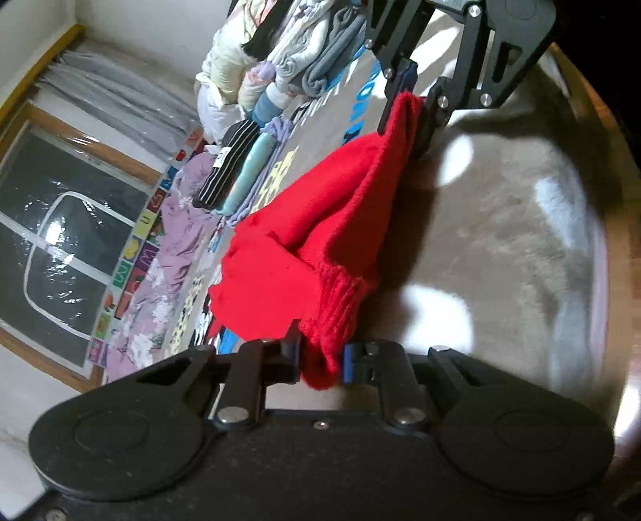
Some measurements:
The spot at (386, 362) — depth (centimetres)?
Approx. 8.5 cm.

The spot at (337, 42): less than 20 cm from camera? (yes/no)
No.

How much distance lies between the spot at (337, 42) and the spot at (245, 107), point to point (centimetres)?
Approx. 65.3 cm.

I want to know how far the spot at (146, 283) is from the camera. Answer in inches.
Approx. 59.1 in.

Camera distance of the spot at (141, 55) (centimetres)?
Approx. 151.1 cm.

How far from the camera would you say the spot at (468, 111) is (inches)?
Approx. 6.1 in.

